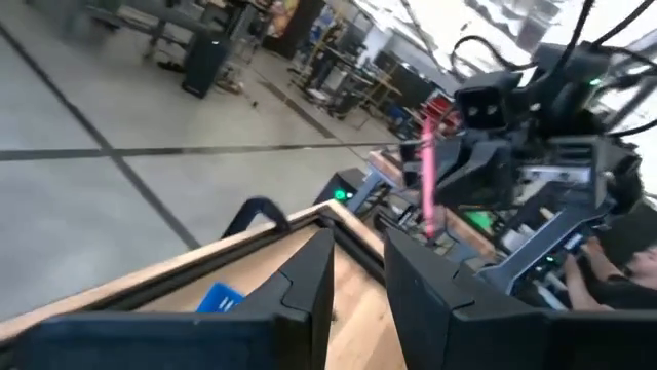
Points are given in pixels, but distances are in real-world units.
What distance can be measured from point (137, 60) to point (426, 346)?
12.766ft

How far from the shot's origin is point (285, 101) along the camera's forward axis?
17.595 feet

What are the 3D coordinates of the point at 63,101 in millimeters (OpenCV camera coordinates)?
(-1667, -538, 2049)

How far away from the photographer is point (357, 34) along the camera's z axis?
17.144 ft

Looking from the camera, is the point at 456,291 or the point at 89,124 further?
the point at 89,124

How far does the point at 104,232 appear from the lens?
1.461 meters

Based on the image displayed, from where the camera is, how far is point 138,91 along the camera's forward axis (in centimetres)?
271.8

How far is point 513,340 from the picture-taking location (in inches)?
1.74

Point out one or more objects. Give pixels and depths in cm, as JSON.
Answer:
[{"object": "crayon", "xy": [426, 176], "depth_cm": 26.1}]

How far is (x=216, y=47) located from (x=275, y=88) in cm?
234.1

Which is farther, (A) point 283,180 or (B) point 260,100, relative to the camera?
(B) point 260,100

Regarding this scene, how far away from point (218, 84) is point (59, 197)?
2.867 metres

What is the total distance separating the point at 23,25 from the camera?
97.78 inches

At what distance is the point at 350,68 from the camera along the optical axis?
5451mm

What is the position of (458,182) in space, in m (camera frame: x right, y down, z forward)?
(0.103, -0.004, 0.268)

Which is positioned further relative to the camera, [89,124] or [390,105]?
[390,105]

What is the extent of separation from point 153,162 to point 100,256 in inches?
33.96

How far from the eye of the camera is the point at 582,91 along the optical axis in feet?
1.002
